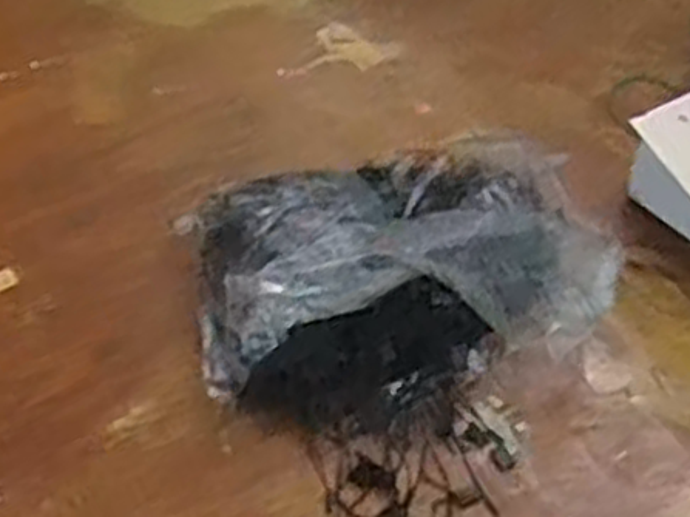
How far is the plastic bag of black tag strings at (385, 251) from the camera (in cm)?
45.4
